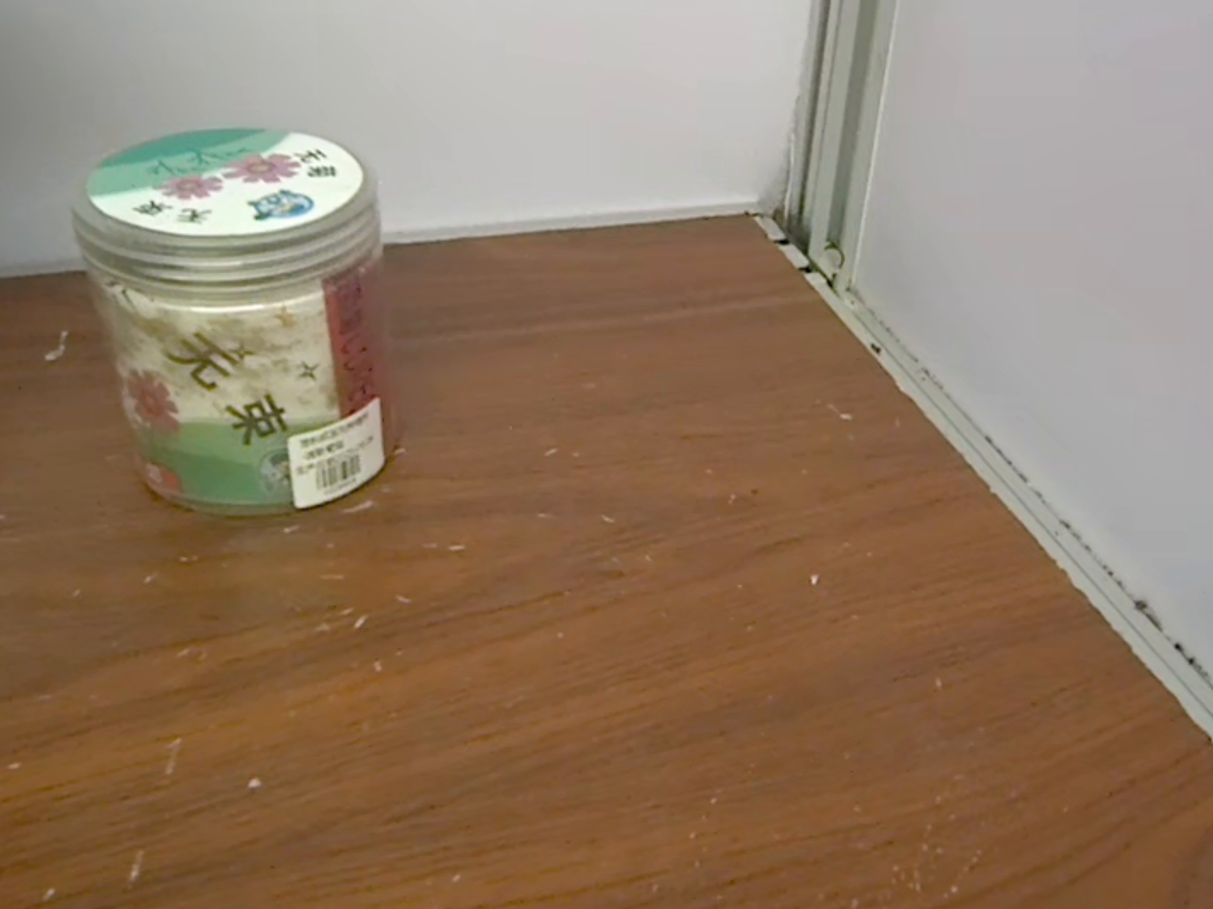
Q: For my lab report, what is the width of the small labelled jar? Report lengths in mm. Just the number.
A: 75
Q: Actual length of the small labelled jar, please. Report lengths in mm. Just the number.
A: 114
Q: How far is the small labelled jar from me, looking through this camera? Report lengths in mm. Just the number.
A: 333
